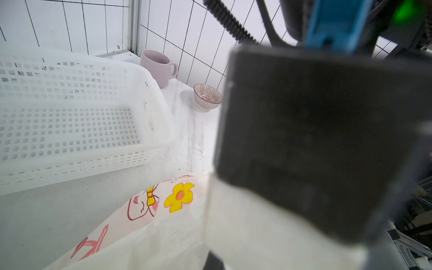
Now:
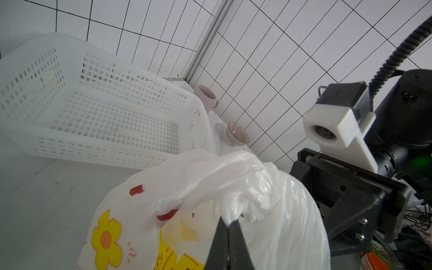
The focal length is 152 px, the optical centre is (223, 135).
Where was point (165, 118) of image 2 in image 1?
[112, 104]
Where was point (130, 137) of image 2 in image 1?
[67, 142]
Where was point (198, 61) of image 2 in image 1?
[136, 20]
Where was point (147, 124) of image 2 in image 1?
[87, 119]
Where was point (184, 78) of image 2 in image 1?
[129, 48]
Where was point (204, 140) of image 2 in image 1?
[159, 116]
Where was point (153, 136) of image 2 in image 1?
[101, 131]
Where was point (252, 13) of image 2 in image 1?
out of view
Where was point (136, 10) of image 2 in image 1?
out of view
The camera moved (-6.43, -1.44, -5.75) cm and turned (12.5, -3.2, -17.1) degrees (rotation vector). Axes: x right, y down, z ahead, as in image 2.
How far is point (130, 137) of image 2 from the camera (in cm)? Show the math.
Match in image 1: (67, 142)
Lens distortion: small
Corrected for the turn = (67, 142) rotated by (-12.5, 3.2, 17.1) degrees = (83, 131)
Parallax in x = 83 - 130 = -47 px
Pixels from centre = 83 - 223 = -140 px
Depth = (focal length * move right - pixels from centre * move ahead) / parallax = (152 * (-6.43) - (-140) * (-5.75)) / (-47) = (-977.36 - 805) / (-47) = -1782.36 / (-47) = 37.9 cm
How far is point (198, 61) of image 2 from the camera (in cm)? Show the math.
Match in image 1: (136, 20)
Lens distortion: small, but non-square pixels can throw off triangulation
Depth ~ 77.1 cm
